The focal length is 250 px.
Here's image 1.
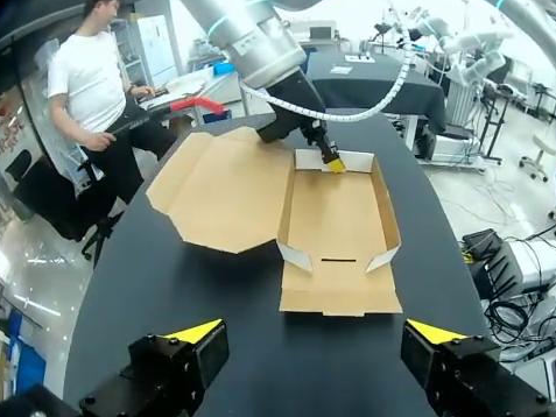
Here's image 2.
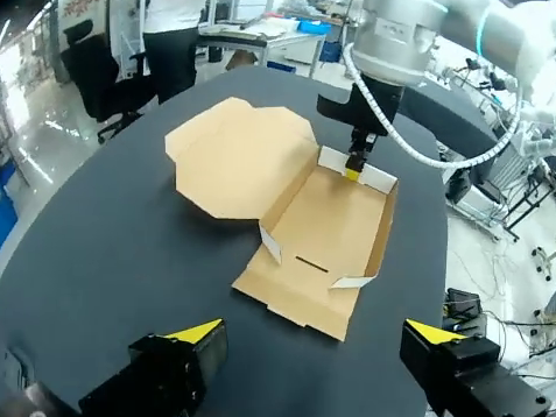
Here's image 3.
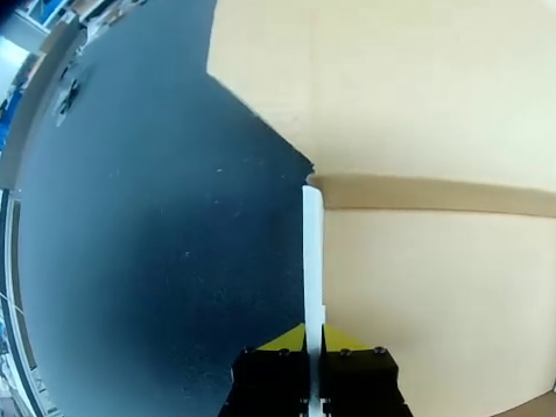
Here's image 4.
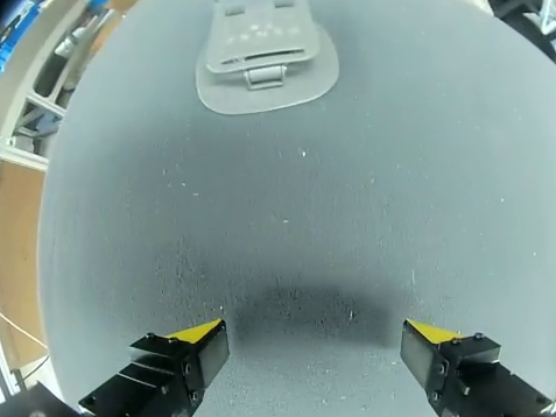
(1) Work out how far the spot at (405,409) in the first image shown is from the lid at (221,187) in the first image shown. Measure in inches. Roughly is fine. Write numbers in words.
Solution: Fourteen inches.
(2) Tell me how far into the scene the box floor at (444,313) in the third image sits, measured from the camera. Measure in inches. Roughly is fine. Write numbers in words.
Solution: Four inches.
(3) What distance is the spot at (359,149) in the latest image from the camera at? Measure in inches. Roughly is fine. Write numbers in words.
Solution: Five inches.
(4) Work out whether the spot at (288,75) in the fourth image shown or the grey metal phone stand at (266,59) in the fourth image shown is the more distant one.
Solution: The spot at (288,75) in the fourth image shown.
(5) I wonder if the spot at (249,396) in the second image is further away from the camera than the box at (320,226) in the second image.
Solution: No.
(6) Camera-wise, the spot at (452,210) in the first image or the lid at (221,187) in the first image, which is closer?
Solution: The lid at (221,187) in the first image.
